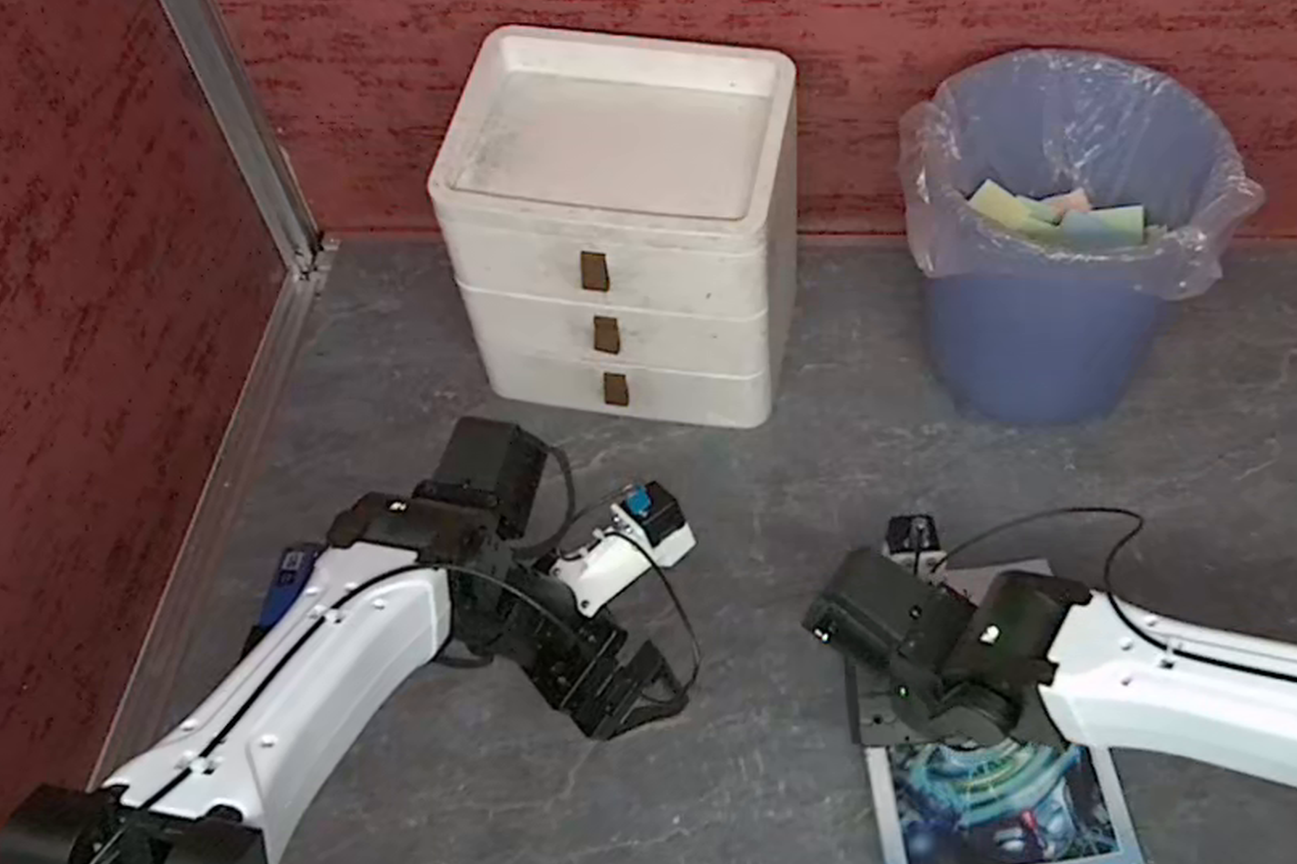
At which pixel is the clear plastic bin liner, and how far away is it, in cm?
(1040, 163), 106.3 cm
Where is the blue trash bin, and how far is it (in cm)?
(1041, 335), 98.3 cm
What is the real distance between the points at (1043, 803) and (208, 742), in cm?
59.5
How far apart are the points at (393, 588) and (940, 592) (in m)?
0.293
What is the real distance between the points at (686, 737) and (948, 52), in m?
0.643
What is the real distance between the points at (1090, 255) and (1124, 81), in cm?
22.7
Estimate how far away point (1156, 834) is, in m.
0.859
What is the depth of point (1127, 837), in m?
0.843
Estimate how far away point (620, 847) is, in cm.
84.6
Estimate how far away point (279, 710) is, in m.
0.490
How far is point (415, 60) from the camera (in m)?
1.093
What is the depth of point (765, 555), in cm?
99.0
